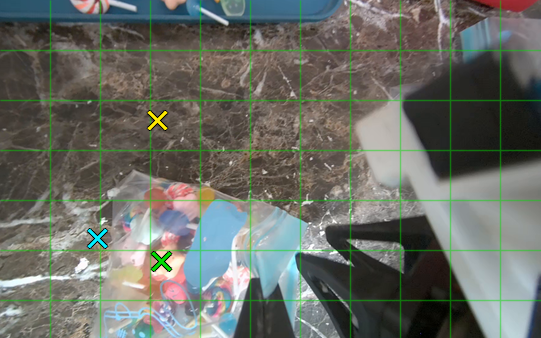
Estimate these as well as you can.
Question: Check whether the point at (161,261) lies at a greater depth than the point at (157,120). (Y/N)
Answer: N

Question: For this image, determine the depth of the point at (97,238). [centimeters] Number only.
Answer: 16.0

